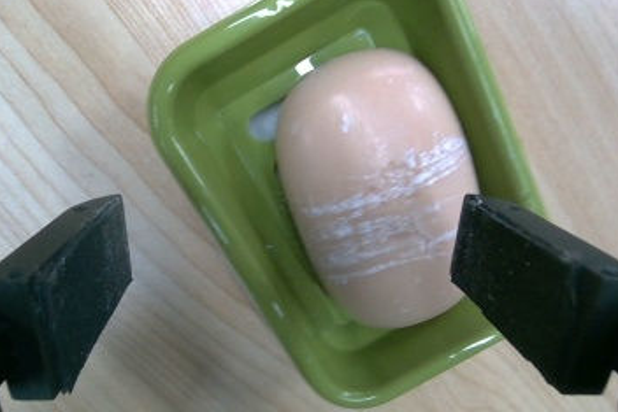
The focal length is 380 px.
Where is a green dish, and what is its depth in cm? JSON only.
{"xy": [232, 72], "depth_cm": 11.9}
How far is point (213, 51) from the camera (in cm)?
10.1
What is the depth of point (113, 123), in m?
0.14
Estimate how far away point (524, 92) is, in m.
0.15
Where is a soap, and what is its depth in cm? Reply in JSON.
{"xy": [378, 169], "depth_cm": 10.9}
